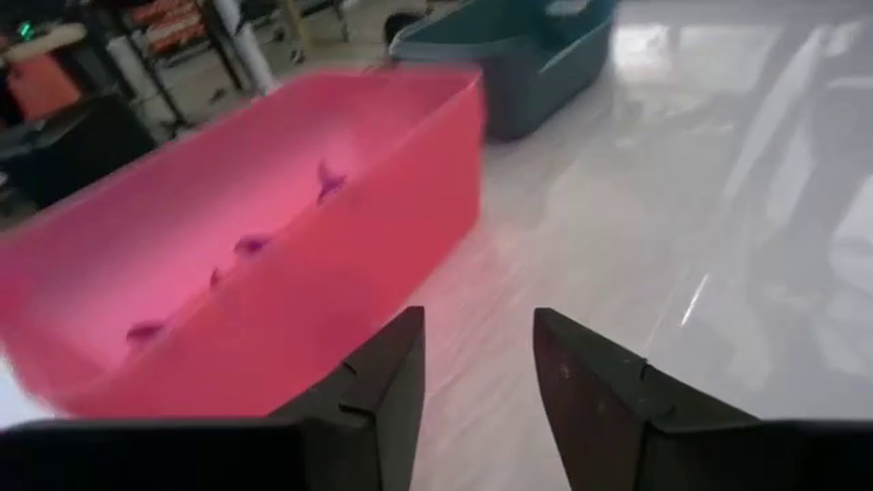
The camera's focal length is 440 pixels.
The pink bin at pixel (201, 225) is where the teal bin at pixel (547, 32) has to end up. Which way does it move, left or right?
left

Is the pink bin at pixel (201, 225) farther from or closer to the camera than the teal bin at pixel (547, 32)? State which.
closer

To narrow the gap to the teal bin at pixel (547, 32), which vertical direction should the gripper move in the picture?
up

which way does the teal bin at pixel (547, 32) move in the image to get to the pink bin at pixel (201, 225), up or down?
down

